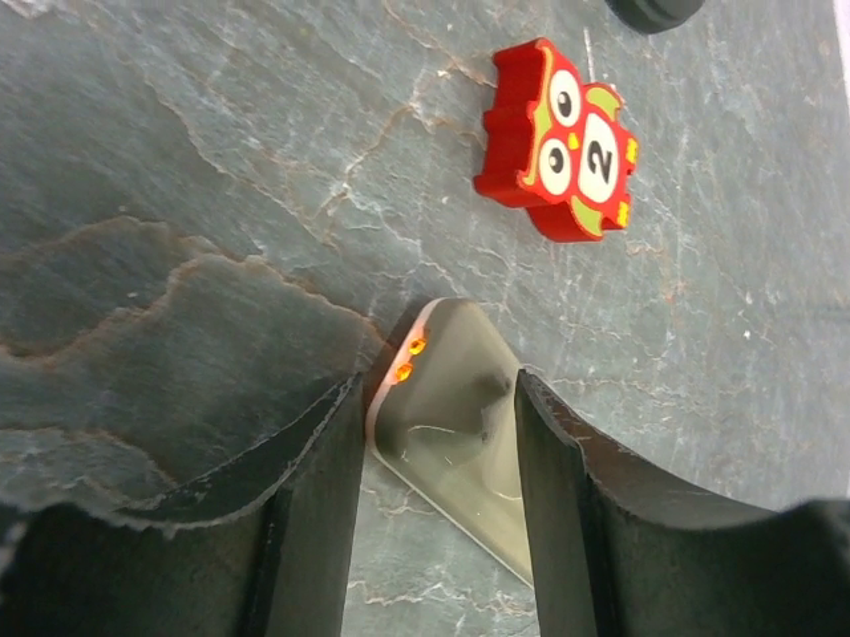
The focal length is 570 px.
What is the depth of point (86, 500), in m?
0.108
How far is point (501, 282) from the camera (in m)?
0.194
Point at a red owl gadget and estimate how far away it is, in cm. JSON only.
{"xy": [562, 151], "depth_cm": 18.4}
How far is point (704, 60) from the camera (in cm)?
31.0
